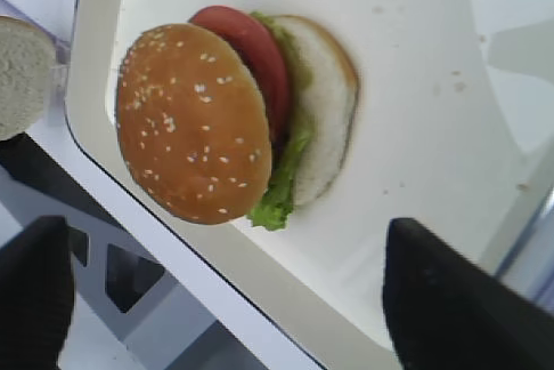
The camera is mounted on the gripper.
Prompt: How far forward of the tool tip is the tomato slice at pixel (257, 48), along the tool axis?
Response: 0.119 m forward.

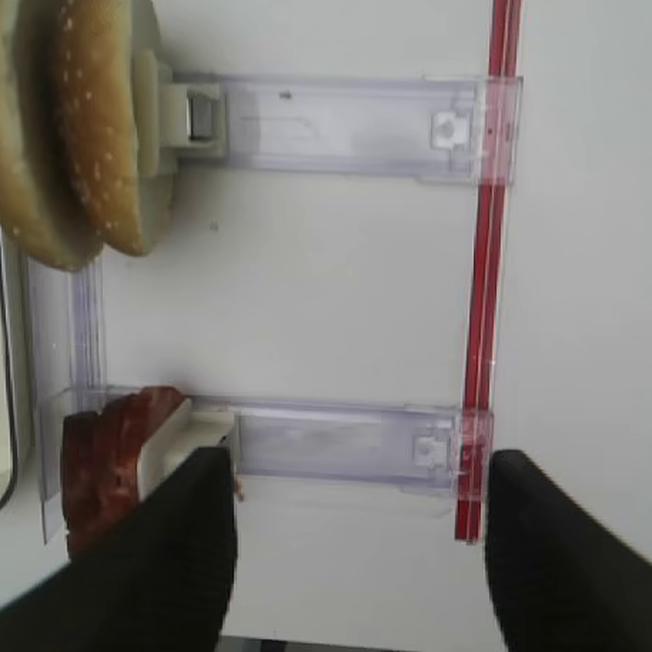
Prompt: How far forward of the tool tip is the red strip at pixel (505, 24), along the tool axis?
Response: 0.178 m forward.

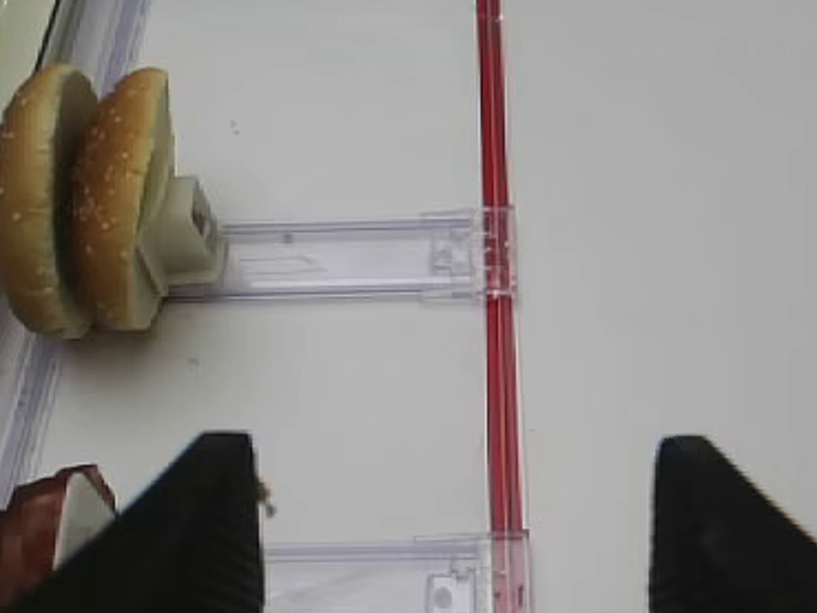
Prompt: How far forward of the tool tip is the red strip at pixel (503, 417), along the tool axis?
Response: 0.220 m forward.

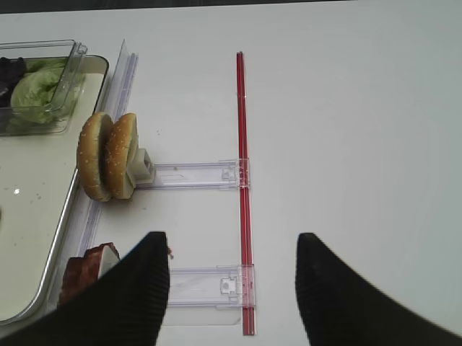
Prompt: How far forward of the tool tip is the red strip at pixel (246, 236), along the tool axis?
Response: 0.212 m forward.

